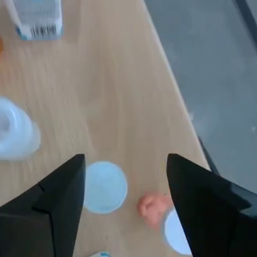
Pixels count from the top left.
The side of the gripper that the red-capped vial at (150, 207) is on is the right.
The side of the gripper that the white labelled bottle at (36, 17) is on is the left.
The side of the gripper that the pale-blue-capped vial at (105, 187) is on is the left.
